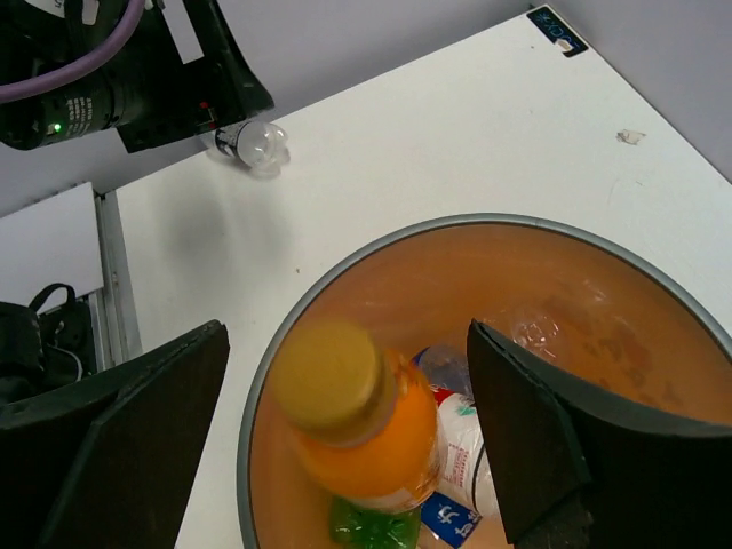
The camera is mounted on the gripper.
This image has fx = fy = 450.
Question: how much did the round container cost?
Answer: i can't tell its price from a photo.

Question: Is the red-label bottle at 474,458 located more distant from the camera compared to the spot at 703,318? Format: JSON
Answer: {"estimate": true}

Question: The spot at 539,331 or the spot at 490,365: which one is nearer the camera? Format: JSON
Answer: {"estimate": "spot at 490,365"}

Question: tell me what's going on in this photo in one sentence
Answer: a dark gripper is reaching over a round container with an orange inside that holds some bottles, on a white surface with a clear bottle lying near the back.

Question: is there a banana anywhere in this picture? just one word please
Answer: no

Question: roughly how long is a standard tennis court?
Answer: a standard tennis court is about 23.8 meters, or 78 feet, long.

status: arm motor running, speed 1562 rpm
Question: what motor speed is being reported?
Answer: it's 1562 rpm

Question: If I drew a straight line from the spot at 405,200 to the spot at 703,318, how long would it be? Give it in inches. No need to be exact. Format: JSON
Answer: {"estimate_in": 15}

